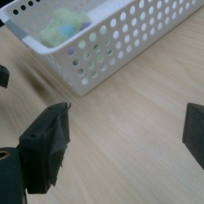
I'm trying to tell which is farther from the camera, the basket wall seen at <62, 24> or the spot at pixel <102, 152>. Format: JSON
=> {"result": "basket wall seen at <62, 24>"}
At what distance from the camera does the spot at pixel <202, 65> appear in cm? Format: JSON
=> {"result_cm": 23.0}
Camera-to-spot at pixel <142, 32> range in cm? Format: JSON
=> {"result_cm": 25.0}
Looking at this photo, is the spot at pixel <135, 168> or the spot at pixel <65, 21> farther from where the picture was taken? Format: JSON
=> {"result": "spot at pixel <65, 21>"}
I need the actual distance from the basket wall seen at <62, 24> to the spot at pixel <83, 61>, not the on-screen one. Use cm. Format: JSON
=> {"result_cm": 9.4}
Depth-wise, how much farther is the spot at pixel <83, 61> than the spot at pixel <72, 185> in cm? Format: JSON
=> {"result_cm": 3.2}
